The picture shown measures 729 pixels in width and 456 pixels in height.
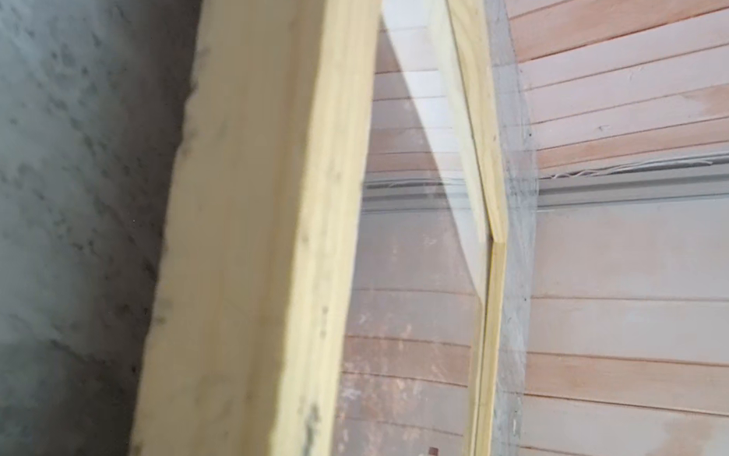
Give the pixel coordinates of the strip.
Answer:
(253, 332)

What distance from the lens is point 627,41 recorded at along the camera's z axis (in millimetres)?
561

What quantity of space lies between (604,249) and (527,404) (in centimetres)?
21.7

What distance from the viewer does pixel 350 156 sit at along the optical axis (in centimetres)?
8.6

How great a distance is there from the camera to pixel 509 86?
53.2cm

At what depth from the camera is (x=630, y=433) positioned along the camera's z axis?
0.73 meters

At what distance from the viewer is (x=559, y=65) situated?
0.59 m

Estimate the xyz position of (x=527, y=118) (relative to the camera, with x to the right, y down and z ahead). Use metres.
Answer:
(0.165, -0.103, 0.658)

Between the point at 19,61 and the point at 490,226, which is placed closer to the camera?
the point at 19,61

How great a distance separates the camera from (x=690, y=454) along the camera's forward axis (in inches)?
27.87

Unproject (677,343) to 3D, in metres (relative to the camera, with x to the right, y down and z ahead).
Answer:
(0.371, 0.141, 0.747)

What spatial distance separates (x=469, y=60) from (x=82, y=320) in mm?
215

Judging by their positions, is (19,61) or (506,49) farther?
(506,49)

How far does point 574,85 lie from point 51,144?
599mm

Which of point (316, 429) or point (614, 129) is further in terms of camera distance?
point (614, 129)

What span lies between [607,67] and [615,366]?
1.188ft

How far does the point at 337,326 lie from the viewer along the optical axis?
0.265ft

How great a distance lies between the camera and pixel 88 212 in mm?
87
